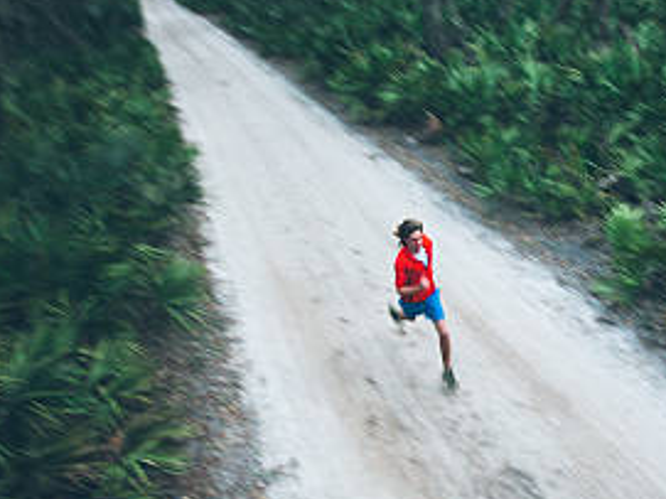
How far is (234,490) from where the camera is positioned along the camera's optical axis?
4846 mm

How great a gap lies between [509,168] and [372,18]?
1012 centimetres

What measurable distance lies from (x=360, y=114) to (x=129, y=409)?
10320mm

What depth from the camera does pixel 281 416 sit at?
5.68m

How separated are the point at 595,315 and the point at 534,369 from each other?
1327 mm

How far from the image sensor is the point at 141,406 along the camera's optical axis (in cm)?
576

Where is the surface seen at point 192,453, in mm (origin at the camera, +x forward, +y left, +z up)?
(5275, 1116, -1722)

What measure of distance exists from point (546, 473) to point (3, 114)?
1049 cm

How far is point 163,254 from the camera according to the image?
8.07 meters

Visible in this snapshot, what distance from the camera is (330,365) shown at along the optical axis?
637 cm

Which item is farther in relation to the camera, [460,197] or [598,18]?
[598,18]

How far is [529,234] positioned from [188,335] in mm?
4839

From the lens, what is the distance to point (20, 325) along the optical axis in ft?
22.6

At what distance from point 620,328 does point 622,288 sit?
66 cm

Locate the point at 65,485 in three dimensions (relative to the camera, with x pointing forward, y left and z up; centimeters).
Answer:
(457, 180, -168)

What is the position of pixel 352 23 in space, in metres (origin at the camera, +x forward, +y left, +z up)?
(18.47, -0.81, 6.06)

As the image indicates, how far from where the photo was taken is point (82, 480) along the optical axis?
4.60 m

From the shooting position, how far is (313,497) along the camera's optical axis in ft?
15.4

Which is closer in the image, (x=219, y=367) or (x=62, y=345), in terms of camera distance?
(x=62, y=345)

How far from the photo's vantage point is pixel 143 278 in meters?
7.22

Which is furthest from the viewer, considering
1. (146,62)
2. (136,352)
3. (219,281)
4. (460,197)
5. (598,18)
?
(146,62)

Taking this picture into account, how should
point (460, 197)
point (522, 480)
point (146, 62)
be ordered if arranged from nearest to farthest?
point (522, 480), point (460, 197), point (146, 62)

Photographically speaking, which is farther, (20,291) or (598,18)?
(598,18)
